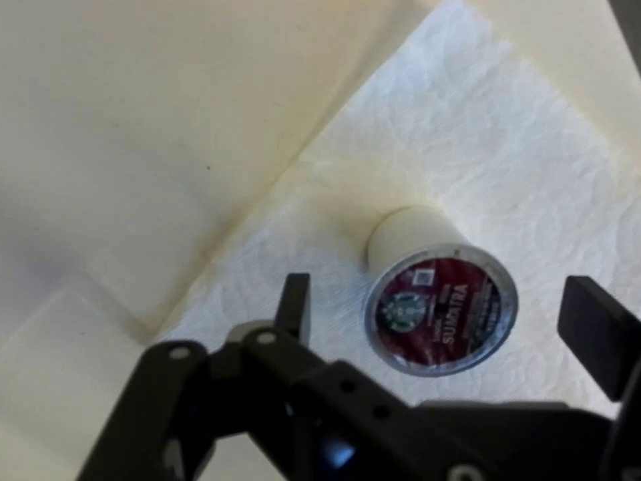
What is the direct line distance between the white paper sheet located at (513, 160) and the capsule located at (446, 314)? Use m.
0.065 metres or so.
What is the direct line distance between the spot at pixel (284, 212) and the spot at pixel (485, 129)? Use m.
0.080 metres or so.
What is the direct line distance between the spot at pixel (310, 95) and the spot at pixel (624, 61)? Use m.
0.109 metres or so.
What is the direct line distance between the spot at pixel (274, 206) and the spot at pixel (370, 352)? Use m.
0.081 metres or so.
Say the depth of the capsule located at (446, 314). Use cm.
It's 16.1 centimetres away.
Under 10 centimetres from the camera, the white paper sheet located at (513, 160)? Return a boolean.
false
